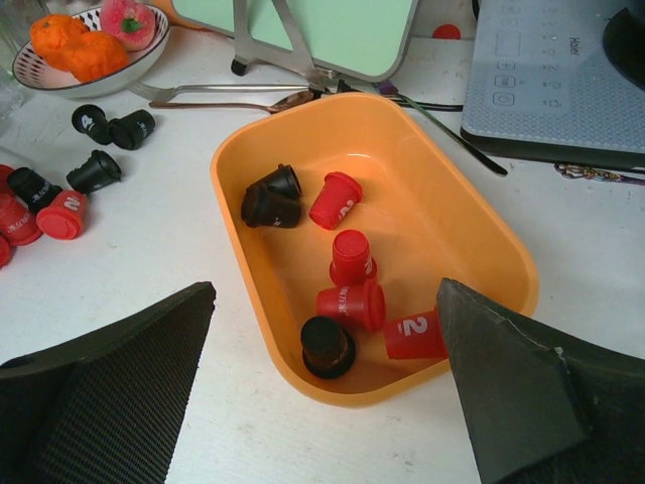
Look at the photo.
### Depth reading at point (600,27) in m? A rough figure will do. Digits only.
0.38

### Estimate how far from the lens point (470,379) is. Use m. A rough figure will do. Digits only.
0.12

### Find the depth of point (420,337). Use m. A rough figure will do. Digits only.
0.25

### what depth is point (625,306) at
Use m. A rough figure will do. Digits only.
0.28

